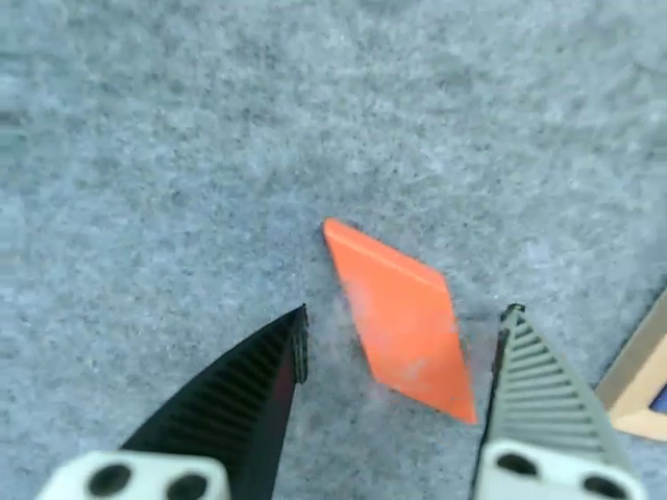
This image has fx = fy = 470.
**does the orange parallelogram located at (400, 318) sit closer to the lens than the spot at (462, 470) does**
Yes

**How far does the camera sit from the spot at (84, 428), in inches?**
6.0in or so.

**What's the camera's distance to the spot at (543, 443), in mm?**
78mm from the camera.

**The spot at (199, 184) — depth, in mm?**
Somewhere near 115mm.

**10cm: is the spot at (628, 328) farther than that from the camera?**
Yes

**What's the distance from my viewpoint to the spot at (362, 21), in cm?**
Maybe 9.8cm.

